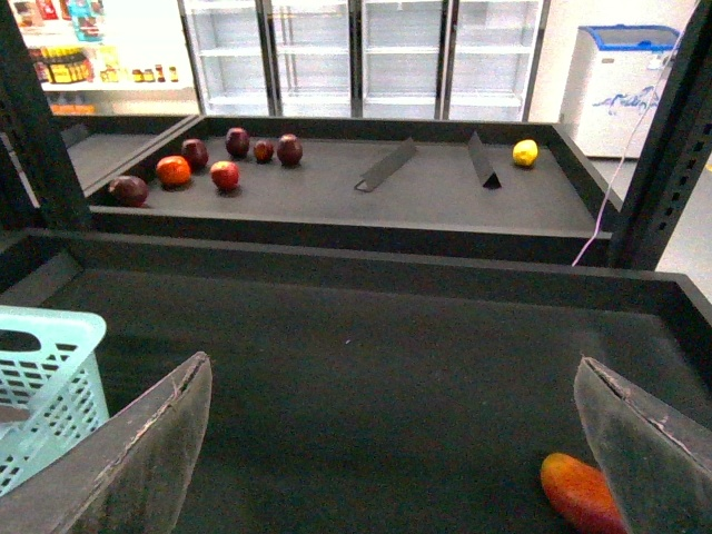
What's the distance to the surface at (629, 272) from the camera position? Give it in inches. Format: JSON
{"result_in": 29.4}
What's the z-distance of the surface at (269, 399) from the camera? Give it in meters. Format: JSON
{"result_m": 0.616}
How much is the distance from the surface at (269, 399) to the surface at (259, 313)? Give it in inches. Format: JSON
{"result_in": 7.9}
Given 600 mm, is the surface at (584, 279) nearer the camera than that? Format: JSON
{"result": false}
